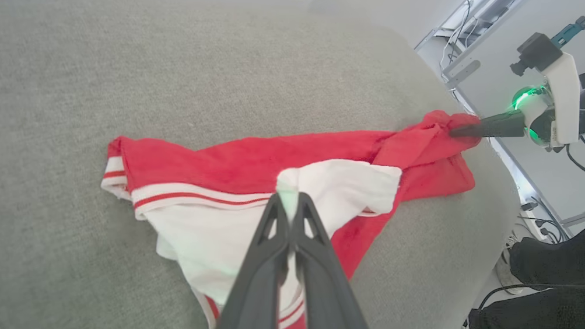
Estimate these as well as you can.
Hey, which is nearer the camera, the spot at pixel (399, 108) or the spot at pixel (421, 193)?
The spot at pixel (421, 193).
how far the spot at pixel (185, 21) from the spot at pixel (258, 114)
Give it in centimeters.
Approximately 14.2 centimeters.
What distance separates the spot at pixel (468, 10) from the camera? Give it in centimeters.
Approximately 193.7 centimeters.
